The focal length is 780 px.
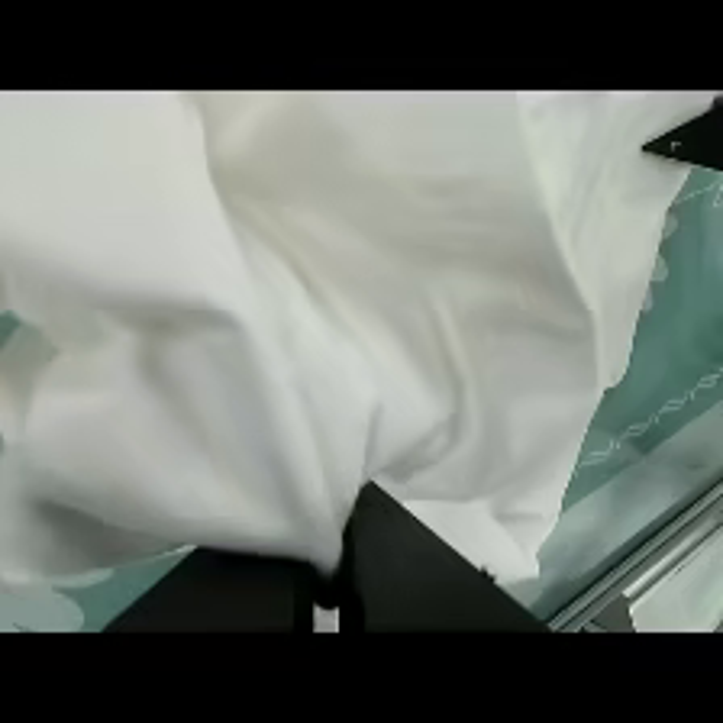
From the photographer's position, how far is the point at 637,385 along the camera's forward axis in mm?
413

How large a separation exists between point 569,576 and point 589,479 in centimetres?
5.4

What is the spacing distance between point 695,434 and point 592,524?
9.8cm

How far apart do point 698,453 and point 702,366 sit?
0.188 feet

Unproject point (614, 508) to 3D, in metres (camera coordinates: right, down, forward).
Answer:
(0.153, 0.074, 0.427)

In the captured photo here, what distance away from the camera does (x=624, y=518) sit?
436 millimetres

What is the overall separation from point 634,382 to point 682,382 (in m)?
0.049

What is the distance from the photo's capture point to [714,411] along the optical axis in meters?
0.468

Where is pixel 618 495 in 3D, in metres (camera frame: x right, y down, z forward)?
(0.154, 0.067, 0.425)

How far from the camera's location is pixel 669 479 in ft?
1.491

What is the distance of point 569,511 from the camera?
0.400 meters

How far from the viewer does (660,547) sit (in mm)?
463

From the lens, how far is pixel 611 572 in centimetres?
43.8

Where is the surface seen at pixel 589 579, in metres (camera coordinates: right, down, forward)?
(0.138, 0.113, 0.425)

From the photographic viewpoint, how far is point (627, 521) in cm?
43.9

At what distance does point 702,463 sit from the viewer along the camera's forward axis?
1.557 ft
